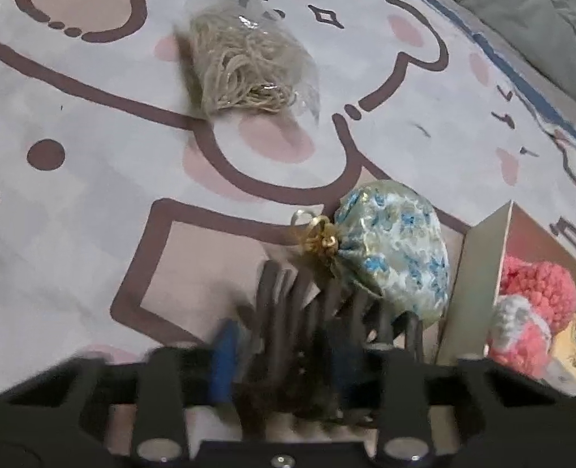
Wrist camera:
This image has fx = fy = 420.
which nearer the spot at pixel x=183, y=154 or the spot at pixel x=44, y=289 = the spot at pixel x=44, y=289
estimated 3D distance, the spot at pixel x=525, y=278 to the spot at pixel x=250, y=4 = 295 millimeters
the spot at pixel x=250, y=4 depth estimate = 306 millimeters
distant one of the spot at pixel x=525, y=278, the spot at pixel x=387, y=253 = the spot at pixel x=525, y=278
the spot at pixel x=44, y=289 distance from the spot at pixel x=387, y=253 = 167 millimeters
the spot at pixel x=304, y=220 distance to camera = 237 millimeters
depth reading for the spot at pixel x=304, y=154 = 260 millimeters
